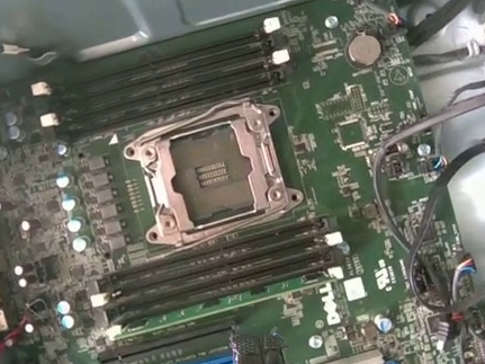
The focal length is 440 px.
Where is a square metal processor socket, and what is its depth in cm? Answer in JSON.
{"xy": [209, 163], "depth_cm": 28.4}
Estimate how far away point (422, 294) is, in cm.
28.1
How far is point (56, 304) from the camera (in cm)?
28.8
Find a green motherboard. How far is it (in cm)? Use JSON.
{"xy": [342, 92], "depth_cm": 28.7}
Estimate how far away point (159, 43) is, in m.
0.286
